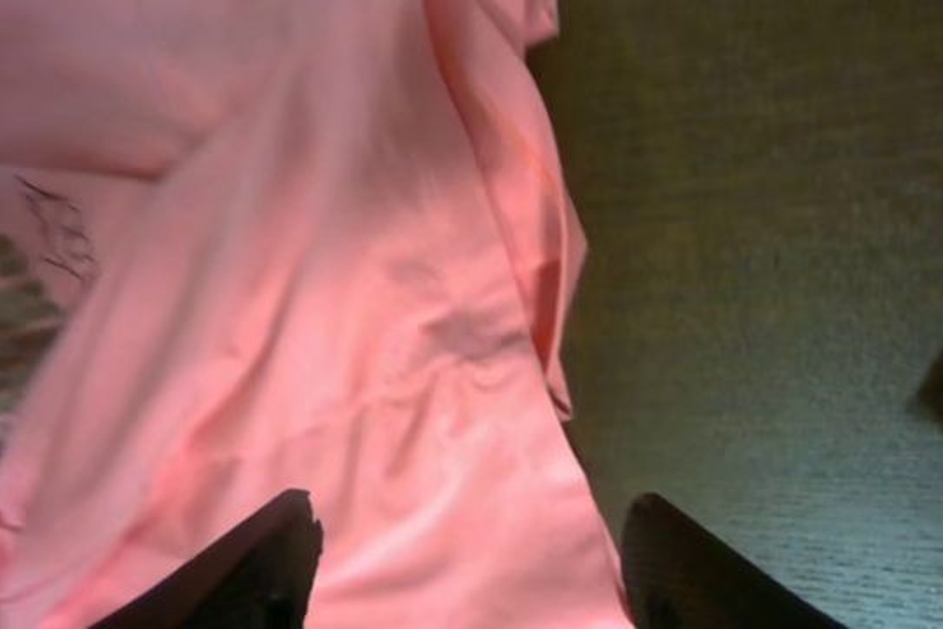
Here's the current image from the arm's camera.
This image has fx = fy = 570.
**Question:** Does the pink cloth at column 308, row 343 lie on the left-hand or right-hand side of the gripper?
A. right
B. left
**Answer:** B

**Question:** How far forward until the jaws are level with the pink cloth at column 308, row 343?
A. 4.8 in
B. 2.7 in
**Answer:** A

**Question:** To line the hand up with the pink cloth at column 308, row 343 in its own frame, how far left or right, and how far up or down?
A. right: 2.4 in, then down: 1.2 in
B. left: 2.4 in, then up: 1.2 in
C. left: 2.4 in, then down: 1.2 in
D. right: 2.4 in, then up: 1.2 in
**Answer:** C

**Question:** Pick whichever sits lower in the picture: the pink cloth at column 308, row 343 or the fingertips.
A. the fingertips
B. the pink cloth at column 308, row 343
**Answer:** A

